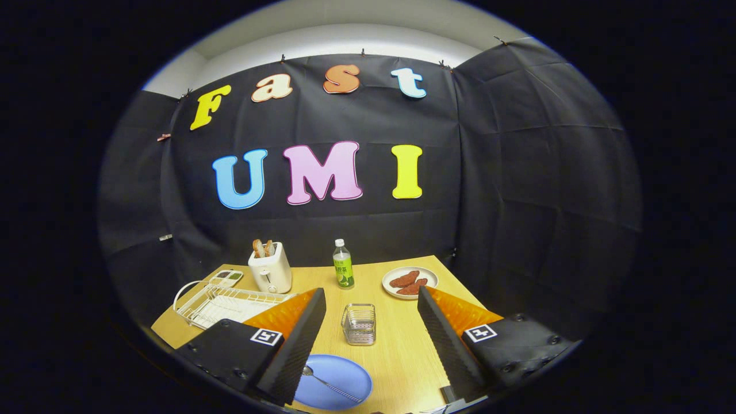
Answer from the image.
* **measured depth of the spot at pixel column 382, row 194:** 89 centimetres
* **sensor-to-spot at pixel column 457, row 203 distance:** 102 centimetres
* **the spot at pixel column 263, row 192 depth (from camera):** 75 centimetres
